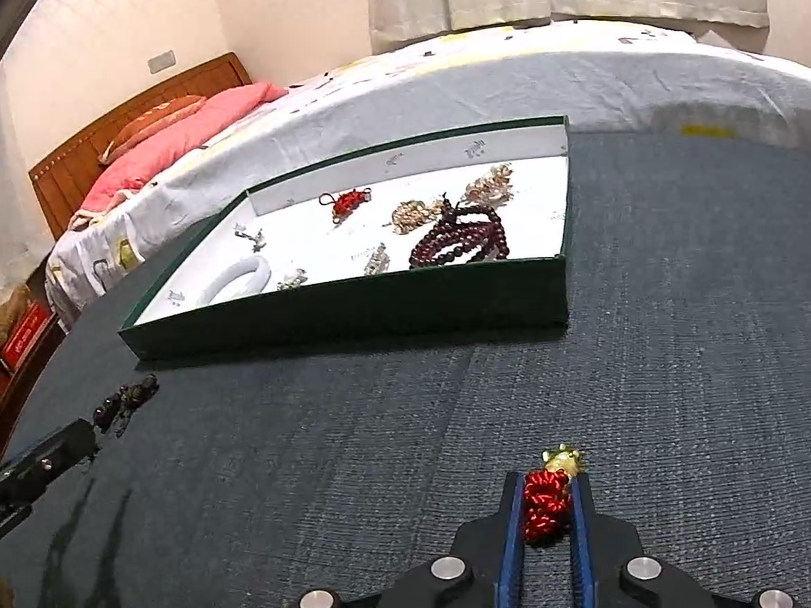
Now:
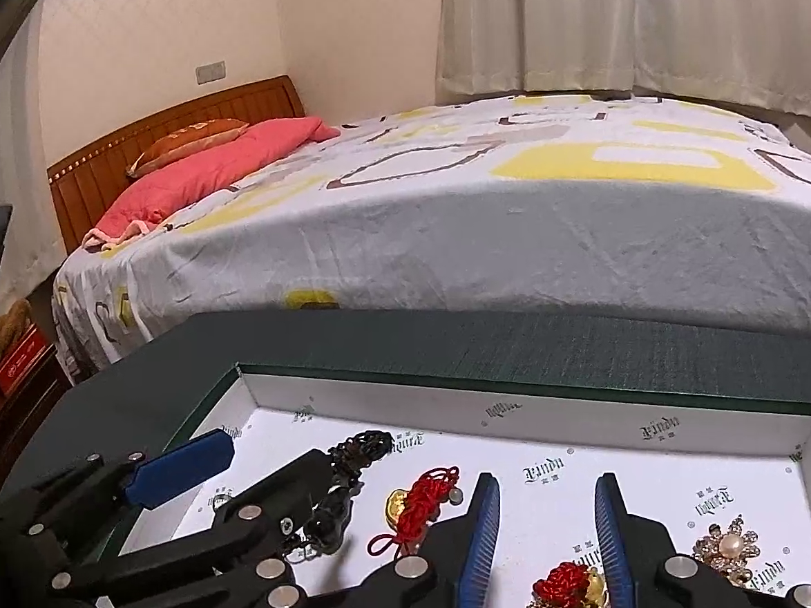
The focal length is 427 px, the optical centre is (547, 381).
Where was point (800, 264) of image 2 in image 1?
[609, 86]
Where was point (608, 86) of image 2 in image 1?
[527, 15]
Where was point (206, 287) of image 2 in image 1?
[201, 203]
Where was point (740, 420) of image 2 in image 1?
[515, 134]
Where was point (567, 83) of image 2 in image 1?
[490, 19]
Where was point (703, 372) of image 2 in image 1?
hidden
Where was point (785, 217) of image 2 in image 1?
[592, 59]
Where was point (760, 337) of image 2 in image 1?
[582, 133]
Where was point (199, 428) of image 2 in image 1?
[221, 222]
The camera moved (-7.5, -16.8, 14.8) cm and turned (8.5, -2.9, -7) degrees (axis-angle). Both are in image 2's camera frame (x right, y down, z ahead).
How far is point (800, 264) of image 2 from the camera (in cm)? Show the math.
Same point in image 1: (609, 86)
Lens distortion: too large to triangulate
Depth: about 28.9 cm
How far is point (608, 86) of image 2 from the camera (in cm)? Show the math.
Same point in image 1: (527, 15)
Lens distortion: too large to triangulate
Depth: about 127.4 cm
